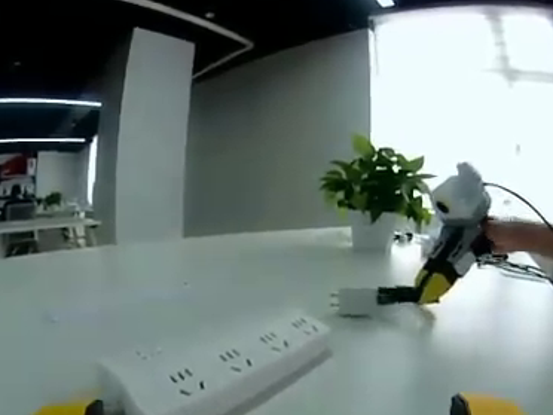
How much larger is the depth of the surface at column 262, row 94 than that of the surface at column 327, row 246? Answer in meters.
2.198
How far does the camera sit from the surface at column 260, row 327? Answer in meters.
0.261
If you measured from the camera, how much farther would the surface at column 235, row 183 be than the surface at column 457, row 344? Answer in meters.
3.145
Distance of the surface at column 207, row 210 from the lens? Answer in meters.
3.767
